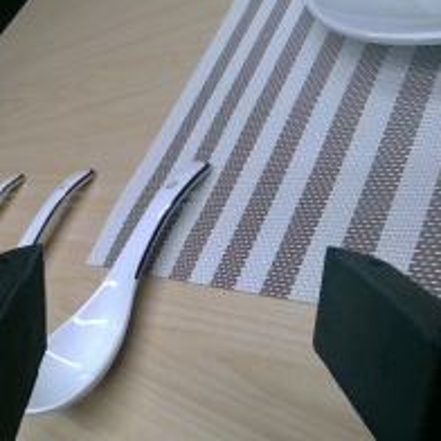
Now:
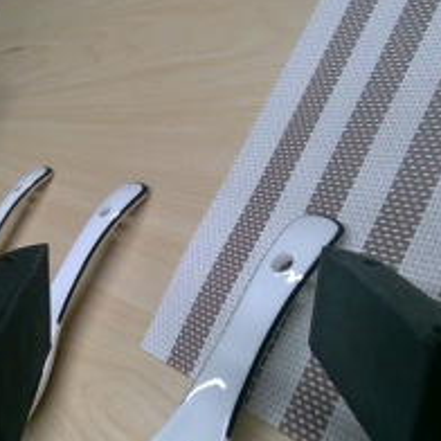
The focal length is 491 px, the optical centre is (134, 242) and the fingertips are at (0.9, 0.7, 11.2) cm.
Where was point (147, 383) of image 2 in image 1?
[89, 281]
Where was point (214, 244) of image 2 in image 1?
[136, 192]
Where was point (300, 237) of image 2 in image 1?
[186, 172]
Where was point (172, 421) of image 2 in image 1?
[95, 295]
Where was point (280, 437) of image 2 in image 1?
[170, 282]
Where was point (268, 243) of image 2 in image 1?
[169, 184]
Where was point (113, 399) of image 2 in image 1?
[66, 298]
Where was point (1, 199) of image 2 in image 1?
out of view
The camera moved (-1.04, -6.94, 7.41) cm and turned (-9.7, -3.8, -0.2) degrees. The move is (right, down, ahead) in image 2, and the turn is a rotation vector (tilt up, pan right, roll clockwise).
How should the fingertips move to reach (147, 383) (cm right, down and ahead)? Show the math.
Same point in image 1: (89, 281)
Lens distortion: small
With the camera's turn undone = (89, 281) rotated by (9.7, 3.8, 0.2) degrees = (122, 198)
Shift in y = 198 - 383 = -185 px
Pixels from centre = 198 - 242 = -44 px
Depth = (focal length * move down - pixels from centre * move ahead) / shift = (491 * (-6.94) - (-44) * 7.41) / (-185) = (-3407.54 - (-326.04)) / (-185) = -3081.5 / (-185) = 16.7 cm
Right of the camera = (x - centre x) * depth / focal length = (147 - 134) * 16.7 / 491 = 0.4 cm
Down from the camera = (y - centre y) * depth / focal length = (383 - 242) * 16.7 / 491 = 4.8 cm
Offset = (right, down, depth) - fingertips = (0.4, 4.8, 16.7) - (0.9, 0.7, 11.2) = (-0.5, 4.1, 5.5) cm
Is that point where the fingertips would close? no
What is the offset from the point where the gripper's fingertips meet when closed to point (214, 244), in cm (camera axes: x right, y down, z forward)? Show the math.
Same point in image 1: (136, 192)
Lens distortion: small
With the camera's turn undone = (136, 192) rotated by (9.7, 3.8, 0.2) degrees = (170, 105)
Shift in y = 105 - 244 = -139 px
Pixels from centre = 105 - 242 = -137 px
Depth = (focal length * move down - pixels from centre * move ahead) / shift = (491 * (-6.94) - (-137) * 7.41) / (-139) = (-3407.54 - (-1015.17)) / (-139) = -2392.37 / (-139) = 17.2 cm
Right of the camera = (x - centre x) * depth / focal length = (214 - 134) * 17.2 / 491 = 2.8 cm
Down from the camera = (y - centre y) * depth / focal length = (244 - 242) * 17.2 / 491 = 0.1 cm
Offset = (right, down, depth) - fingertips = (2.8, 0.1, 17.2) - (0.9, 0.7, 11.2) = (1.9, -0.6, 6.0) cm
Is that point where the fingertips would close? no
